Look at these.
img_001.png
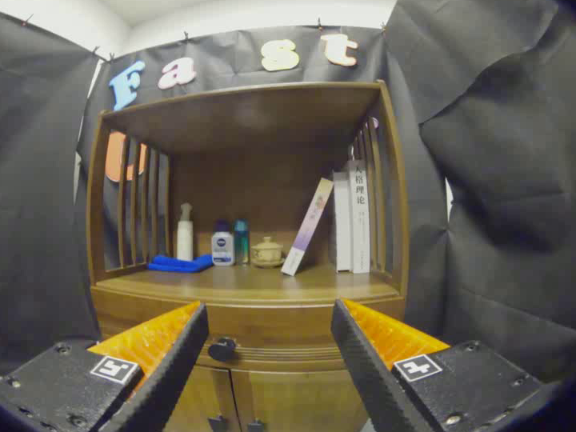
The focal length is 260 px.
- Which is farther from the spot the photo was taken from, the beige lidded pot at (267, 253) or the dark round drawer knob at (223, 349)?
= beige lidded pot
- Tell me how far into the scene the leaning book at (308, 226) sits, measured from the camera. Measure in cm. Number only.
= 55.9
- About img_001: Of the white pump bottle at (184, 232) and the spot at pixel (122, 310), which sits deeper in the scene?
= white pump bottle at (184, 232)
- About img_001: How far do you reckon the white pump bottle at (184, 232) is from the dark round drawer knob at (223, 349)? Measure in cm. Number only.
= 48.2
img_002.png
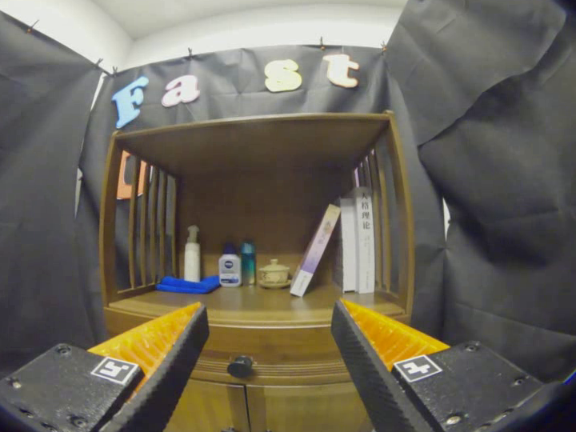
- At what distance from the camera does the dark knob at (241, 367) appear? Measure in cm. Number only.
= 33.1
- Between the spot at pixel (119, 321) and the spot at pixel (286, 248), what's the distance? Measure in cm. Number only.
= 53.6
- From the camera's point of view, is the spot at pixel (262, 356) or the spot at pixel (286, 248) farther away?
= spot at pixel (286, 248)
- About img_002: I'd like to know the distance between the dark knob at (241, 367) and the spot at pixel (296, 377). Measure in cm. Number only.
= 9.5
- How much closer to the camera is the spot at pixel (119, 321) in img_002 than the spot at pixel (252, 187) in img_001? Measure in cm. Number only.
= 41.7
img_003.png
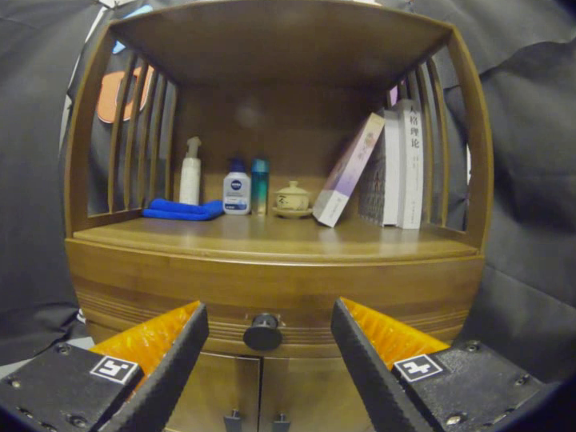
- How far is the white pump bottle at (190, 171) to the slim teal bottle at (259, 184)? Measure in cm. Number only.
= 17.5
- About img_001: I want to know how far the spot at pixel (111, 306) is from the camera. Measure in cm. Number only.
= 35.4
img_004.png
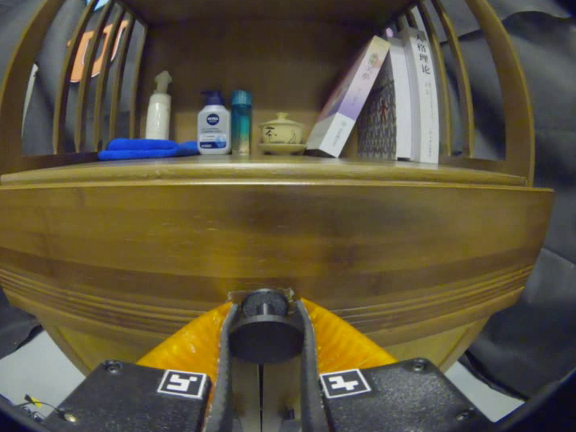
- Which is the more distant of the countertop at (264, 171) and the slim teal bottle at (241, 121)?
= slim teal bottle
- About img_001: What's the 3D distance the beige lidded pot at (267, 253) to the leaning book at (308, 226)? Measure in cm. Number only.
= 17.7
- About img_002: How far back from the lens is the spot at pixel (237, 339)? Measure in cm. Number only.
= 35.9
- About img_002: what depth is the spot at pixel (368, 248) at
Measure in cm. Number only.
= 54.7
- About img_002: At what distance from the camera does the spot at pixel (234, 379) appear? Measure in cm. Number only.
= 34.3
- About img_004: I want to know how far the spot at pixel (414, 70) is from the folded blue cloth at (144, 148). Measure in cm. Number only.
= 44.4
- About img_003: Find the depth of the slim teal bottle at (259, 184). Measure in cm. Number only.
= 61.5
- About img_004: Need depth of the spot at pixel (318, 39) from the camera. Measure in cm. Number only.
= 45.5
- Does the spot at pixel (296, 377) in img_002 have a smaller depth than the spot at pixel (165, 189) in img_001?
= yes
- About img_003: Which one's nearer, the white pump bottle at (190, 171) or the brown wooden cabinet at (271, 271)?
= brown wooden cabinet
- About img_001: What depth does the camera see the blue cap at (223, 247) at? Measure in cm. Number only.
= 71.5
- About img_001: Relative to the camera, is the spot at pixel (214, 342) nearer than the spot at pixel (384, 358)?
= no
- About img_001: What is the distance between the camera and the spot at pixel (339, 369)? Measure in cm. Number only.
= 33.1
